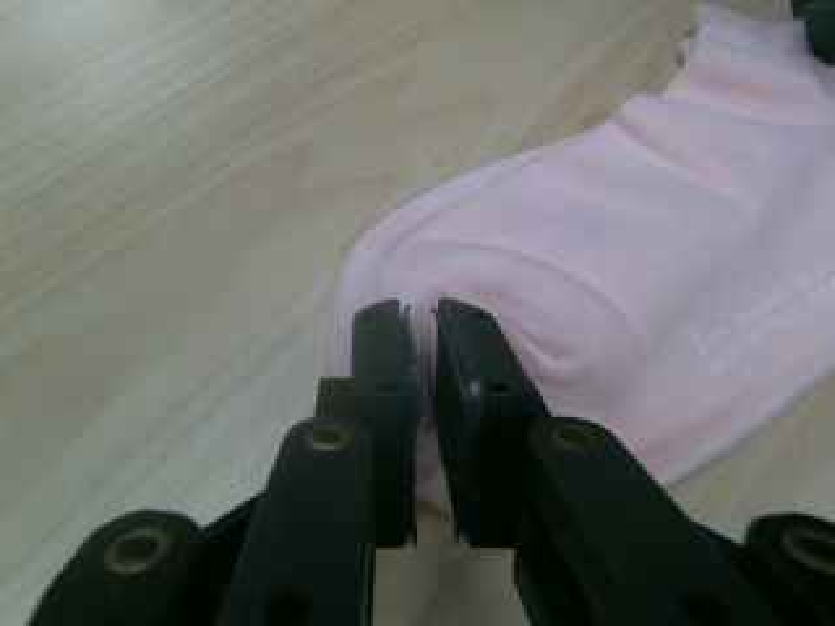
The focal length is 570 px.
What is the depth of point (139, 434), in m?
0.115
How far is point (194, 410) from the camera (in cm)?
11.8
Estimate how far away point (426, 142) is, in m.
0.149
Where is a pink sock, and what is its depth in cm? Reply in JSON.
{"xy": [682, 251], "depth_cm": 11.7}
